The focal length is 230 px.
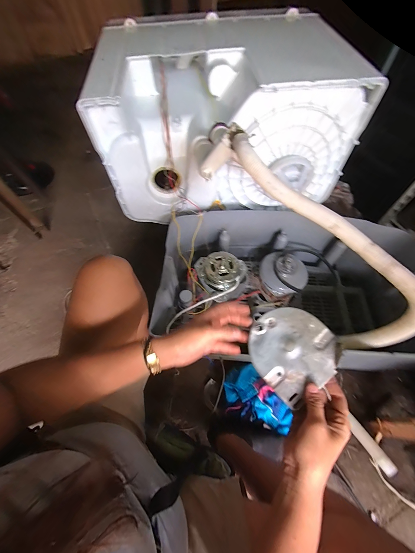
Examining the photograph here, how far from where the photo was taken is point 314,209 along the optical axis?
1.493 ft

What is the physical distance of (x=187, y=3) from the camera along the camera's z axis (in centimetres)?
136.2

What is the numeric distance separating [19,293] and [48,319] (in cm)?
20.8

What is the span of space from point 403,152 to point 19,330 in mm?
1604

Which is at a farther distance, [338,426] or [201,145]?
[201,145]

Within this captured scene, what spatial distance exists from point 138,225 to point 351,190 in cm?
106.4

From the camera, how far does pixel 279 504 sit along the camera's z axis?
29.0 cm

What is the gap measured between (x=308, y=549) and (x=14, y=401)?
394 mm

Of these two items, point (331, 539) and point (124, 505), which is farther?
point (331, 539)

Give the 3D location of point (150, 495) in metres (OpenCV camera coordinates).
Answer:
(-0.075, 0.289, 0.304)

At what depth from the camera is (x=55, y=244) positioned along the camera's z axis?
3.529 feet

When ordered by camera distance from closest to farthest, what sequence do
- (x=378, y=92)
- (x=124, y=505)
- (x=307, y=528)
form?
(x=124, y=505) < (x=307, y=528) < (x=378, y=92)

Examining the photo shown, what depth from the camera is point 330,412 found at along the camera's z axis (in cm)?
32.7

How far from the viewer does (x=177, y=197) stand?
79.5 centimetres

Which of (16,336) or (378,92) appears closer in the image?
(378,92)

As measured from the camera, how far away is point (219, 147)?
535mm

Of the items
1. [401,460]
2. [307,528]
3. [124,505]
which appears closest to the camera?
[124,505]

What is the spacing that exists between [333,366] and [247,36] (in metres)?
0.966

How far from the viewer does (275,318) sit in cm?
39.6

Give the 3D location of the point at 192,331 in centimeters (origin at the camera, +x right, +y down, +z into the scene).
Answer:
(-2.3, 8.2, 34.5)

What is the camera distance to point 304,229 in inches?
34.44

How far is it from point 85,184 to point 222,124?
993 millimetres

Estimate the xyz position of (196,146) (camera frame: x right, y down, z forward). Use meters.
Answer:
(-0.029, -0.352, 0.623)
